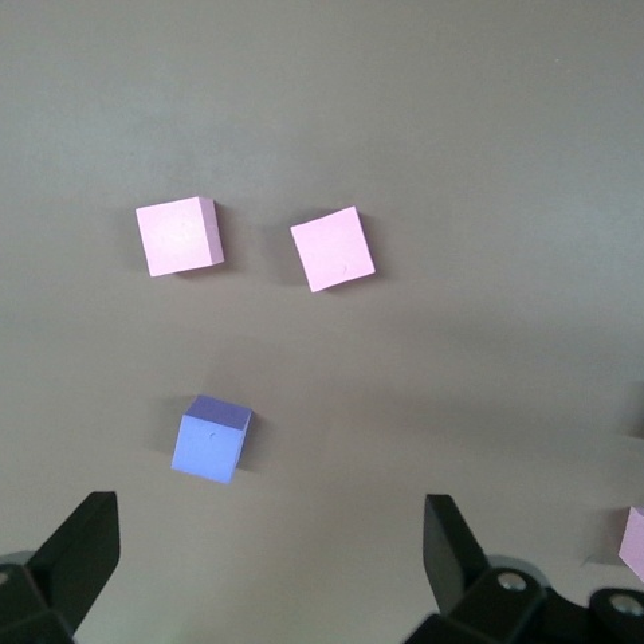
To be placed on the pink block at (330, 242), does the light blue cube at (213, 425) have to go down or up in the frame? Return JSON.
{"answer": "up"}
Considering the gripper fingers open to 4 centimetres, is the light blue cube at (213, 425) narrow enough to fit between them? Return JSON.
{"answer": false}
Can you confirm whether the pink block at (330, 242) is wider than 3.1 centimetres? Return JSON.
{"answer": true}
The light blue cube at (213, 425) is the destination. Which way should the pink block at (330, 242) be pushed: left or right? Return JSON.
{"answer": "left"}
